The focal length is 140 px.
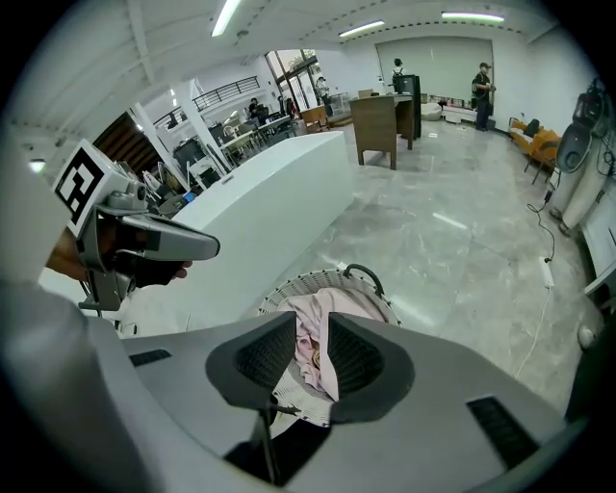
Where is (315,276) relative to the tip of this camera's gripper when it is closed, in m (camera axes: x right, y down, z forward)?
(0.028, 0.055, 0.346)

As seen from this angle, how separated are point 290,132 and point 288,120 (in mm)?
392

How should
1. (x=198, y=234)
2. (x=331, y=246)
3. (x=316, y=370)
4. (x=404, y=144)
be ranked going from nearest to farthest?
1. (x=198, y=234)
2. (x=316, y=370)
3. (x=331, y=246)
4. (x=404, y=144)

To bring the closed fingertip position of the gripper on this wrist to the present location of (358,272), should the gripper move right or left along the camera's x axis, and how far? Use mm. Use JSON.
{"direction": "right", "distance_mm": 289}

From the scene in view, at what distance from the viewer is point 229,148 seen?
262.2 cm

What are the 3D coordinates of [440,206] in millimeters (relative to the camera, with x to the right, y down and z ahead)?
(996, -272, 872)

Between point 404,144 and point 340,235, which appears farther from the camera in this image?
point 404,144

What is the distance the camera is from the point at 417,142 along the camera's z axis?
1.67 meters

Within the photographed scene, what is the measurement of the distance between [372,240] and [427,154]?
5.299ft

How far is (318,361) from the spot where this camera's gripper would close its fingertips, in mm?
449

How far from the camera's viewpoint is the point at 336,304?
40.1 cm

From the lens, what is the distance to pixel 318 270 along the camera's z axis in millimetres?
888

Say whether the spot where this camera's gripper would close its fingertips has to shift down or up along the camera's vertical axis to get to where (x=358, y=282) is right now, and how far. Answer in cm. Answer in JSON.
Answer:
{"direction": "down", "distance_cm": 5.5}

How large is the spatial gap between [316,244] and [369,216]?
44.7 centimetres

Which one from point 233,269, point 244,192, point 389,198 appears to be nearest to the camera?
point 244,192

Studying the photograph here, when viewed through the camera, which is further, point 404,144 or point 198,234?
point 404,144

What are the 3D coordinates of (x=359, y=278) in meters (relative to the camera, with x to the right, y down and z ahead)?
(0.133, 0.095, 0.365)

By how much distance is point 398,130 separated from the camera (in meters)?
1.50

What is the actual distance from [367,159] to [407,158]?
1.636 ft

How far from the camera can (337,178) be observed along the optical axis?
0.96 metres

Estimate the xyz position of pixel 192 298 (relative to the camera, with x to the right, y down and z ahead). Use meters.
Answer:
(-0.569, 0.274, 0.586)

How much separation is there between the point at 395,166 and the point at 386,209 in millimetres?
689

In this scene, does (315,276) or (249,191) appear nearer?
(315,276)

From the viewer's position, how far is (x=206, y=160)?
2221mm

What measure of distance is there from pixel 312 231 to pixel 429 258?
0.75 m

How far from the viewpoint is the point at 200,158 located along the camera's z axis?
257.7cm

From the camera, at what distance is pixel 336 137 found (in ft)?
2.64
